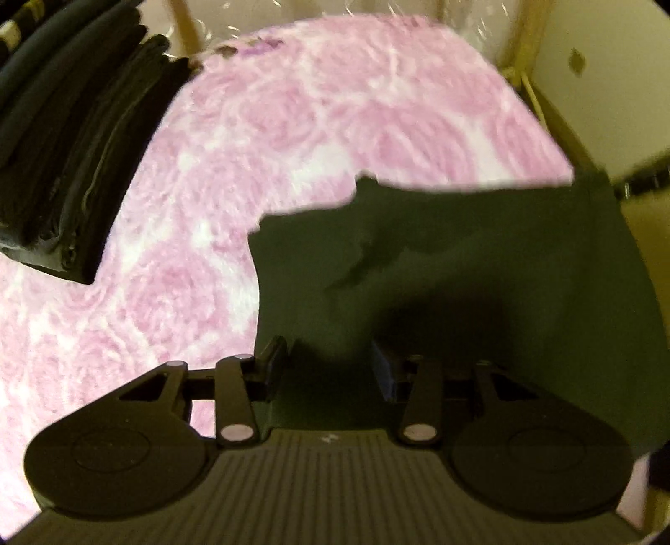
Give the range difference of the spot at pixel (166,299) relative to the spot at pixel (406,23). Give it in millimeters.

-119

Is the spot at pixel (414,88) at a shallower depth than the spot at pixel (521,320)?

no

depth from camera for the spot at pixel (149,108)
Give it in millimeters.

302

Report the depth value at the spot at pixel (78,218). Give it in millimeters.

236

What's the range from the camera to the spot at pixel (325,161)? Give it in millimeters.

265

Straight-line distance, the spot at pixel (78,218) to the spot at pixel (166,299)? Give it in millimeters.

144

